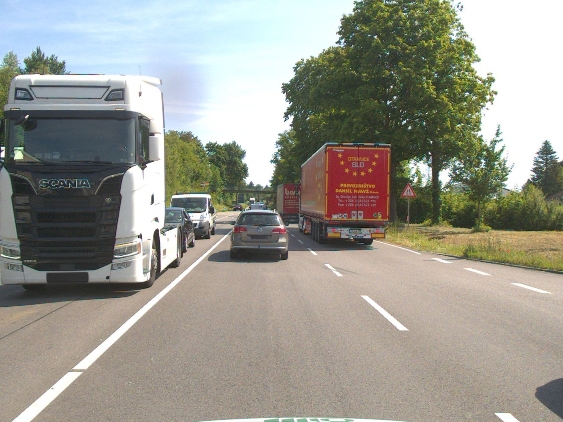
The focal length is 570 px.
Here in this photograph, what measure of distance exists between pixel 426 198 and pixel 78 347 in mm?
44381

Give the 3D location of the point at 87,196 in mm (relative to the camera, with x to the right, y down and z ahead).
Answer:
(-3241, -232, 9488)

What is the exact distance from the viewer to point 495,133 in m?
35.3

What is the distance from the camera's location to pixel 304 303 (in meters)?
9.30

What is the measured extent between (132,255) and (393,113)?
30481 mm

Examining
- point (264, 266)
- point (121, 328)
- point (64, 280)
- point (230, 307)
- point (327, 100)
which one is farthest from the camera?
point (327, 100)

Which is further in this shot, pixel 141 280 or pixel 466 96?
pixel 466 96

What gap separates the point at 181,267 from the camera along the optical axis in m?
14.6

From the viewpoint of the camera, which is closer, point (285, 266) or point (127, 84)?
point (127, 84)

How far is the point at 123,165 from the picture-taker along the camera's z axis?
31.6 ft

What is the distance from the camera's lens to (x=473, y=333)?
23.7 feet

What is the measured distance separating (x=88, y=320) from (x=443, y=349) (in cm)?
458

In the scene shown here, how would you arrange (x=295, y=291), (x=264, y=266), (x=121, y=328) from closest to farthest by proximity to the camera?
(x=121, y=328) < (x=295, y=291) < (x=264, y=266)

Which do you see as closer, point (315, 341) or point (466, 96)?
point (315, 341)

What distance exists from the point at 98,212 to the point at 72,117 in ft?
5.14

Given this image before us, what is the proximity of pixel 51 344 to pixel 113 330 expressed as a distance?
0.88 meters

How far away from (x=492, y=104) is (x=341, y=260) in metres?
29.1

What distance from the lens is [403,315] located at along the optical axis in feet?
27.6

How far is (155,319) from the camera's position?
7.87 meters

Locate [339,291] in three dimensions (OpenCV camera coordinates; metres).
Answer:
(1.09, 1.45, 10.75)

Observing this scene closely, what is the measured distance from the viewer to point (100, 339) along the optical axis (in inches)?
261

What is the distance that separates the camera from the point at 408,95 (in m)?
38.3

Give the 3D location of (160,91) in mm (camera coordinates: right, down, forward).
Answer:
(-2526, -2382, 11874)
